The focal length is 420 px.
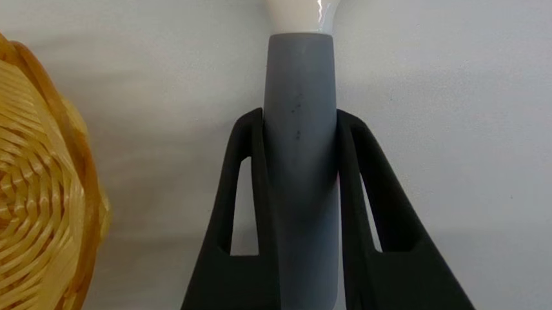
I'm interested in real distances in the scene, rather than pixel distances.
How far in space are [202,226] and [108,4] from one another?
3.28 inches

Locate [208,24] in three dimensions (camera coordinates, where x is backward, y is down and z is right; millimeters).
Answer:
(-141, -45, -23)

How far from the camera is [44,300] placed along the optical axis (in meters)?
0.128

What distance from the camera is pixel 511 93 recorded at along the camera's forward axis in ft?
0.465

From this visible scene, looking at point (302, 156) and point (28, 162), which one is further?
point (28, 162)

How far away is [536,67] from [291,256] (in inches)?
4.18

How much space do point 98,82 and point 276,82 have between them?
68 mm

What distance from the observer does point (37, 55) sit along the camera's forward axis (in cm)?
14.1

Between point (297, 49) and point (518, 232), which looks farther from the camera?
point (518, 232)

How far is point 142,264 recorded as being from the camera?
14.5 centimetres

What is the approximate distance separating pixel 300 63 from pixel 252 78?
3.5cm

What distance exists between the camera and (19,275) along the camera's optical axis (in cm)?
13.3

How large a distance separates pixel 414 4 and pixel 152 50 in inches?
3.58

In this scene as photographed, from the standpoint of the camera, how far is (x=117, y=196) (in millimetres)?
144

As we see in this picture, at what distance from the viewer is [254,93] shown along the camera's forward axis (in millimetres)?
142

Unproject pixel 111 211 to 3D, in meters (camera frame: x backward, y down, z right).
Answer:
(-0.143, 0.020, -0.057)

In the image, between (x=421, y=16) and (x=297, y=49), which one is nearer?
(x=297, y=49)

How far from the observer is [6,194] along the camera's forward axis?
5.18 inches

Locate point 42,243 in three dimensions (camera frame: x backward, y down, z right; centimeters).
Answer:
(-13.3, 2.9, -7.5)

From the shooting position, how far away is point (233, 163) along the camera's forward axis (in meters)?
0.105
